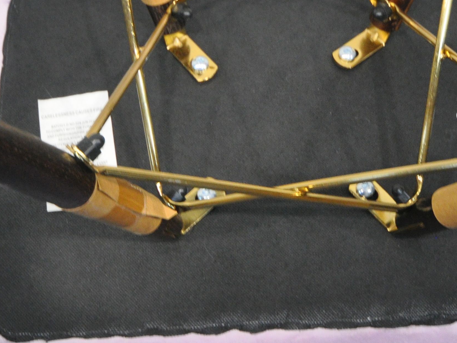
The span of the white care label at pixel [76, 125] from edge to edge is 2.3 inches.
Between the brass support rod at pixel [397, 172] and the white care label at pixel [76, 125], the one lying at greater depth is the white care label.
